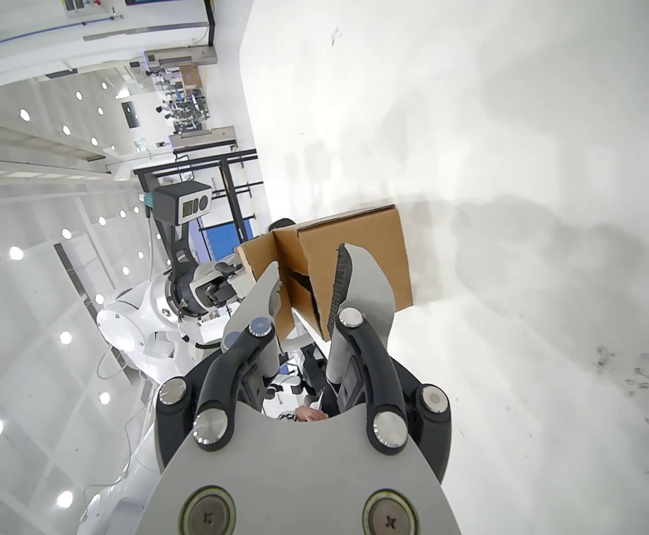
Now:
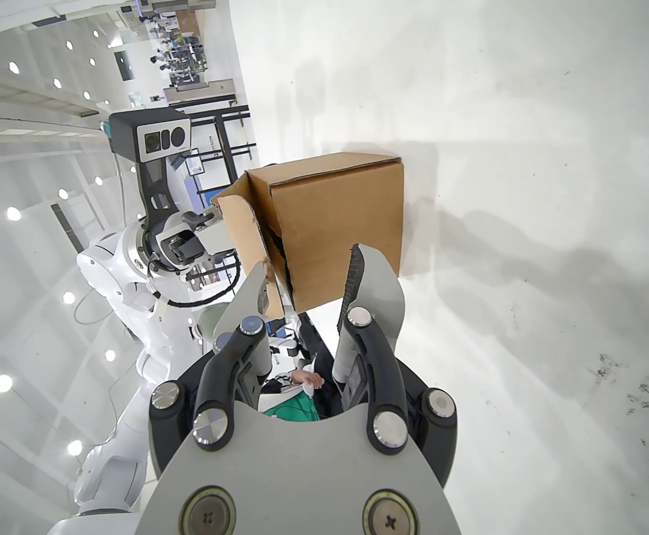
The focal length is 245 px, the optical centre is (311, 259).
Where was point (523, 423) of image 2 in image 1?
[534, 422]
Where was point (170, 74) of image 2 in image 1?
[174, 122]
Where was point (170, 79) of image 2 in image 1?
[174, 127]
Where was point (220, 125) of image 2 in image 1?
[225, 168]
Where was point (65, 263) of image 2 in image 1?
[64, 302]
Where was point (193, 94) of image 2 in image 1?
[197, 140]
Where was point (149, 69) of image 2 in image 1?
[154, 118]
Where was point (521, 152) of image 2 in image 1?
[504, 198]
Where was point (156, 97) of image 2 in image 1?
[161, 143]
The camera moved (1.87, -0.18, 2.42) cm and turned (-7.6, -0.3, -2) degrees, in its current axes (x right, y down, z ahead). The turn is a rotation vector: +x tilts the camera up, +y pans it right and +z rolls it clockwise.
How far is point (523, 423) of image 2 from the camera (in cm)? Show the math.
In image 1: (534, 422)
Lens distortion: too large to triangulate
Depth by eye ≈ 10.7 cm
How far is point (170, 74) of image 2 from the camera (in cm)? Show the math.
In image 1: (174, 122)
Lens distortion: too large to triangulate
Depth by eye ≈ 441.4 cm
